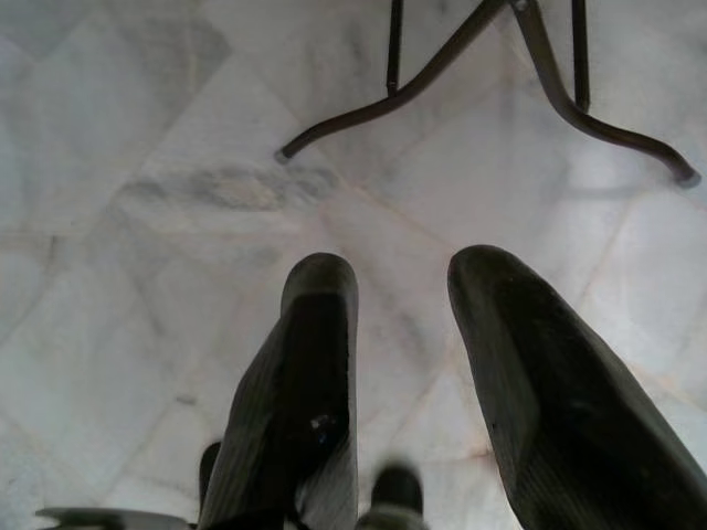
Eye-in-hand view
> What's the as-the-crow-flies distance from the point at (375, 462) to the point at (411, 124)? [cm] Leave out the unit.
53.4
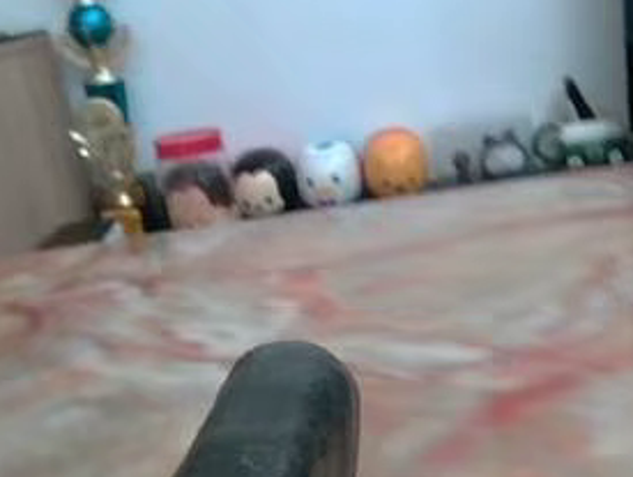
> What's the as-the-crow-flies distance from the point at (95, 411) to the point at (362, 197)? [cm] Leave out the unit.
101.9
